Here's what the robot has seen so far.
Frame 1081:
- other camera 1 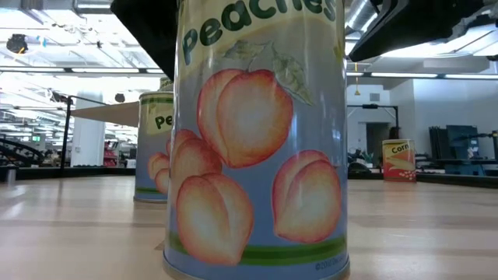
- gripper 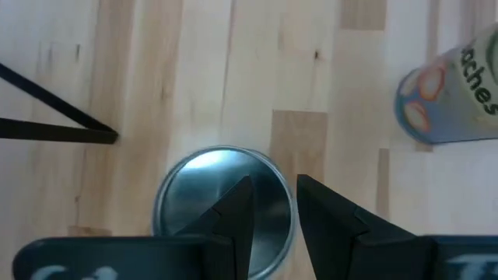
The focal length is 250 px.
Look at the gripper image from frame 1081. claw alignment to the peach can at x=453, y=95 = right by 107mm, up by 32mm
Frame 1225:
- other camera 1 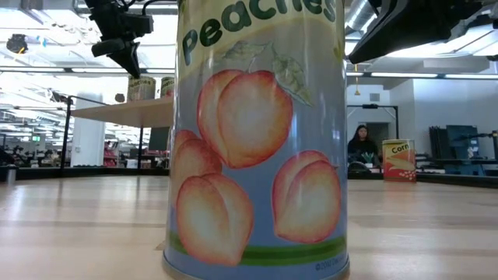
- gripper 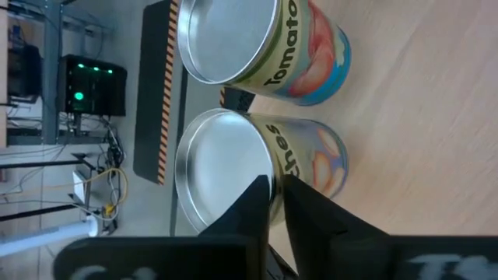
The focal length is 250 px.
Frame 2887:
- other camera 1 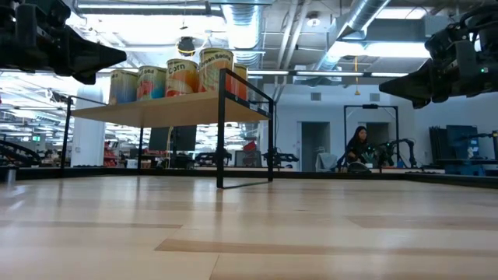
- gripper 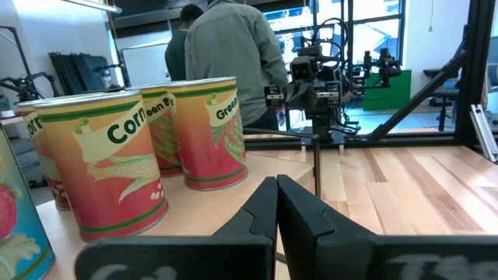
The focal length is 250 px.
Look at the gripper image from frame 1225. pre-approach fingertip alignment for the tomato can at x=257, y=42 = left by 8mm, up by 59mm
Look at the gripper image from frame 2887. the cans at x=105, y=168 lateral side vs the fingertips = left
